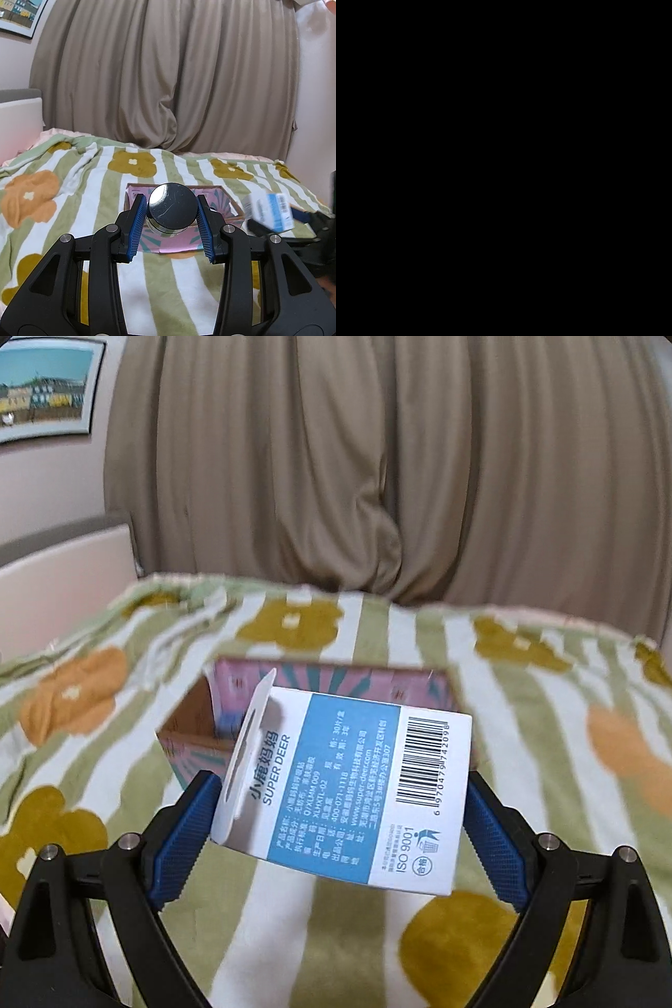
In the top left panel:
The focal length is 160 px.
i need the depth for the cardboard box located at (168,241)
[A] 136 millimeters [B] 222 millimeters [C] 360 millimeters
C

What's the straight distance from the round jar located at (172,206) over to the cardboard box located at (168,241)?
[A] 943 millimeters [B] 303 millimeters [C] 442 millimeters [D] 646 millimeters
B

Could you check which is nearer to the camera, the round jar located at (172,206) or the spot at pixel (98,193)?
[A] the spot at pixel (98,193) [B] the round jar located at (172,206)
B

